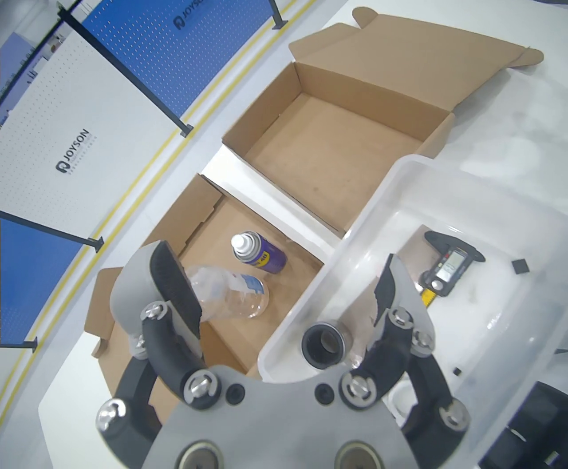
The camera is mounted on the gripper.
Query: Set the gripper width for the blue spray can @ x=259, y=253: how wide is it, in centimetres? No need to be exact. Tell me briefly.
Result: The blue spray can @ x=259, y=253 has a width of 4cm.
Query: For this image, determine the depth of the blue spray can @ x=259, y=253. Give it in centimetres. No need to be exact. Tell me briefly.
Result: The blue spray can @ x=259, y=253 is at a depth of 28cm.
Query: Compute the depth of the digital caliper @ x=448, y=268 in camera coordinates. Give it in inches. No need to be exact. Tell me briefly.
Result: The digital caliper @ x=448, y=268 appears at a camera distance of 10in.
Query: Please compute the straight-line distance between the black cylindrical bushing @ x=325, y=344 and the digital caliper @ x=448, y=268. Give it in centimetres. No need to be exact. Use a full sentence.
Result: The vector from the black cylindrical bushing @ x=325, y=344 to the digital caliper @ x=448, y=268 has a length of 18cm.
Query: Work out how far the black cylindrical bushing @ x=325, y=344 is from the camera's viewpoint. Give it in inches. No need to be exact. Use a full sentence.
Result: The distance between the lens and the black cylindrical bushing @ x=325, y=344 is 11in.
